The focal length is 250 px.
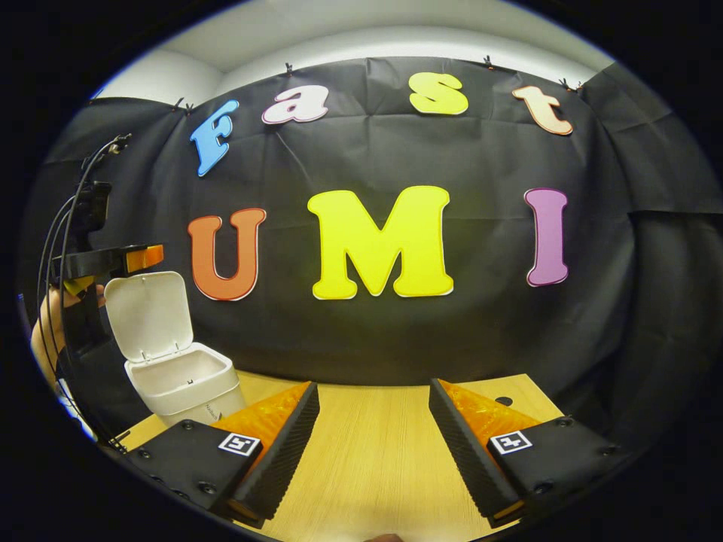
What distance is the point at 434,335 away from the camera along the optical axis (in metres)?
0.666

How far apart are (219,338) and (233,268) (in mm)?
319

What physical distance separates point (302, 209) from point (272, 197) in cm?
12.4

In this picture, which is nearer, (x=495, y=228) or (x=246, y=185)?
(x=495, y=228)

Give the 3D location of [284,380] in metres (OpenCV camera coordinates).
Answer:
(-0.301, 0.469, 0.794)

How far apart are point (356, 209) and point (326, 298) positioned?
0.979 ft

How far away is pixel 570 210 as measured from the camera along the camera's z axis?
1.803 feet

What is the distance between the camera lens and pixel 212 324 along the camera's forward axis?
0.763 m

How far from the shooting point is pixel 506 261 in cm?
60.8

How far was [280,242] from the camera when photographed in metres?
0.697

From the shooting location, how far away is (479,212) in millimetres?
609

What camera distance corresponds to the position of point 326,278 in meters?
0.676

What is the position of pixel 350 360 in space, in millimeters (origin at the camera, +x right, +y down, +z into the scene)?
(-37, 322, 709)

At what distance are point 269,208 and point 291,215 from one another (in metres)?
0.087

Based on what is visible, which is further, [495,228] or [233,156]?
[233,156]

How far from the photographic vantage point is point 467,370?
26.61 inches

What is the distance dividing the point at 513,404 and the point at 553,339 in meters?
0.301

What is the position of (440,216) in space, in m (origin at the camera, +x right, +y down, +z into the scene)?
(0.219, -0.174, 0.627)

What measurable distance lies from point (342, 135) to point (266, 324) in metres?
0.731

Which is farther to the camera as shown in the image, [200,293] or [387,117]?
[200,293]

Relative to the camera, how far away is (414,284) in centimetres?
65.2
